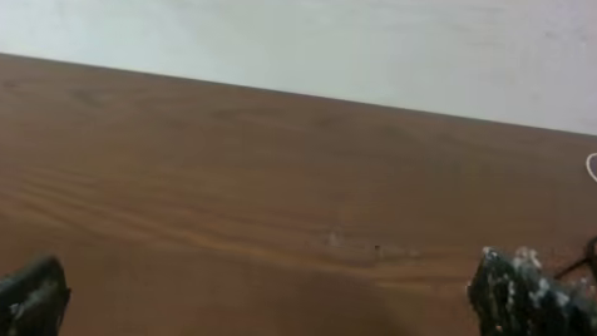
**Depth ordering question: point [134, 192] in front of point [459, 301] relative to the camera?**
no

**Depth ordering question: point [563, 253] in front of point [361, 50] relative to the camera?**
yes

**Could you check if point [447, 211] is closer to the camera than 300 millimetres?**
no

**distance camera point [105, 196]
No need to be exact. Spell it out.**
three hundred seventy-two millimetres

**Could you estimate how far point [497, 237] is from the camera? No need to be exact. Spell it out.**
three hundred ninety-six millimetres

